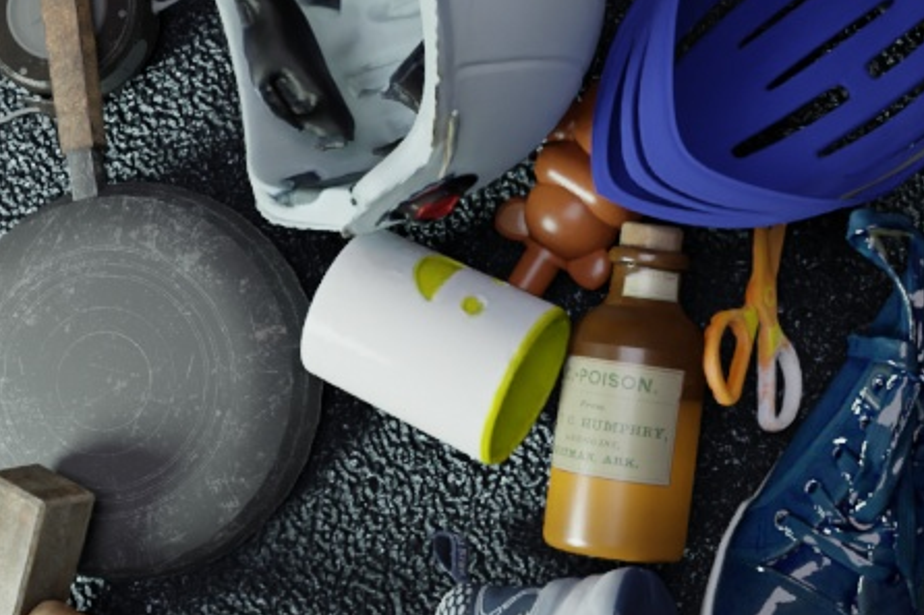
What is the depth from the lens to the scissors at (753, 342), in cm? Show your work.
Edges: (754, 229), (777, 432)
Actual size across the line of sight: about 10.0 cm
Size in the image = sqrt((777 - 754)^2 + (432 - 229)^2) = 204 px
Focal length: about 1900 px
Distance from the camera = focal length * actual size / size in the image = 1900 * 10.0 / 204 = 93.1 cm
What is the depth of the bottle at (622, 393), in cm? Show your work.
Edges: (652, 223), (611, 560)
Actual size across the line of sight: about 16.1 cm
Size in the image = sqrt((652 - 611)^2 + (560 - 223)^2) = 339 px
Distance from the camera = focal length * actual size / size in the image = 1900 * 16.1 / 339 = 90.2 cm
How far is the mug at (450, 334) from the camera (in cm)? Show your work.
Edges: (318, 285), (549, 398)
Actual size across the line of sight: about 12.5 cm
Size in the image = sqrt((549 - 318)^2 + (398 - 285)^2) = 257 px
Distance from the camera = focal length * actual size / size in the image = 1900 * 12.5 / 257 = 92.4 cm
